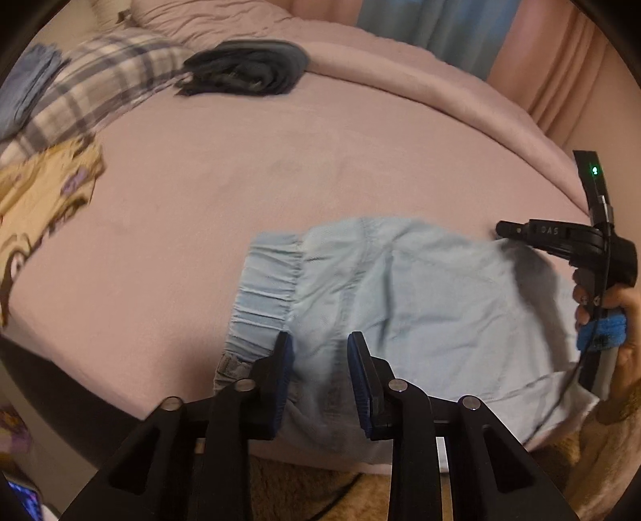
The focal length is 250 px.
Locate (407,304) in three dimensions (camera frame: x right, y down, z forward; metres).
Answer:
(0.054, 0.027, 0.146)

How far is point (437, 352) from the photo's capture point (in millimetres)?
138

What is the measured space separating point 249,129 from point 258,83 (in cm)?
13.2

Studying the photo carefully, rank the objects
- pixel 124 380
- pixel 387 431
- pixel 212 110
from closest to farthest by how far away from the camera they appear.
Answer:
pixel 387 431, pixel 124 380, pixel 212 110

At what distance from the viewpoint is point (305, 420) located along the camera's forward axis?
0.107m

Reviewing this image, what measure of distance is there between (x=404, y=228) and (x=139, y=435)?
0.184 meters

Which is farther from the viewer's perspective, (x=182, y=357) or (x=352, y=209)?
(x=352, y=209)

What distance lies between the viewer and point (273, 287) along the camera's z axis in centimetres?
13.3

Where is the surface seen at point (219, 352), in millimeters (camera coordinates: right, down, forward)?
(-61, 55, 135)

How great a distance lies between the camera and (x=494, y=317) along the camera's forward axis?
0.156 metres

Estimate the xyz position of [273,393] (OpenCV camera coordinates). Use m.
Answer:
(-0.015, 0.043, 0.071)

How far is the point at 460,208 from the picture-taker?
0.851 ft

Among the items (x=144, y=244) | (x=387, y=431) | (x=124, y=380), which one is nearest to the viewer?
(x=387, y=431)

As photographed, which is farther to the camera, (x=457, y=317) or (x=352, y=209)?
(x=352, y=209)

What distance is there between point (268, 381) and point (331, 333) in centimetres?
5.7

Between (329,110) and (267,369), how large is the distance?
1.274 feet

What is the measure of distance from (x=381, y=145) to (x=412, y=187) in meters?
0.088

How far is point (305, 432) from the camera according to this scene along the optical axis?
10.6 cm

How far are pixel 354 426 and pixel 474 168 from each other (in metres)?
0.417

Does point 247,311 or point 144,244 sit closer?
point 247,311

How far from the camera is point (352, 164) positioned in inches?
10.32

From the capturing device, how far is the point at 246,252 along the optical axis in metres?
0.175

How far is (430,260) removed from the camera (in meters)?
0.166
